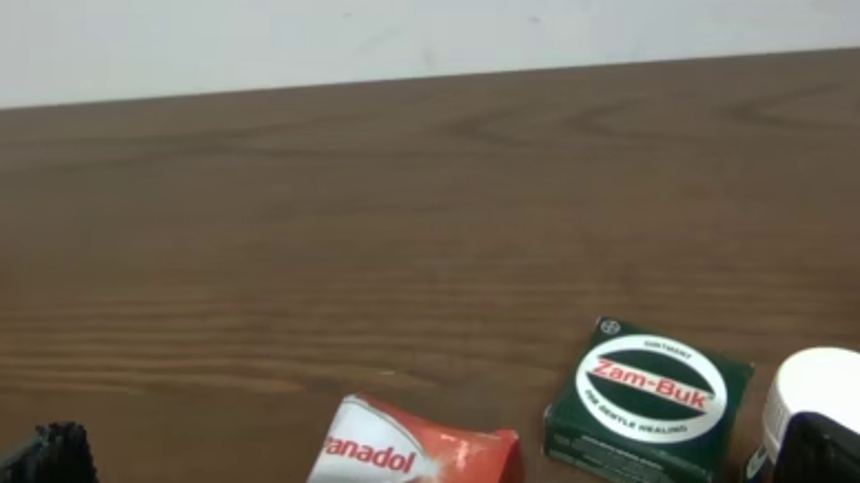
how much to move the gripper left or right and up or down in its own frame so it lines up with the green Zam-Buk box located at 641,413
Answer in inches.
right: 3.3; down: 4.6
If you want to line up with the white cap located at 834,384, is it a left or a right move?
right
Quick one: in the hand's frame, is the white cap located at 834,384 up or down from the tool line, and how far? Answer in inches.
down: 1.4
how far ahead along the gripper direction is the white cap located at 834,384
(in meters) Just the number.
0.056
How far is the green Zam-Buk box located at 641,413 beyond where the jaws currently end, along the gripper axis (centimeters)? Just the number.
13.5
